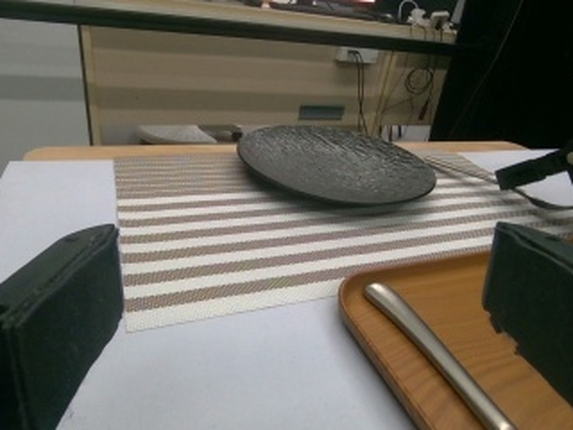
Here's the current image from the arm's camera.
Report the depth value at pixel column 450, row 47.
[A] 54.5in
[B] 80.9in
A
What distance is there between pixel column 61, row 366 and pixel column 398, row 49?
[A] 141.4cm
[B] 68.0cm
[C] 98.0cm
A
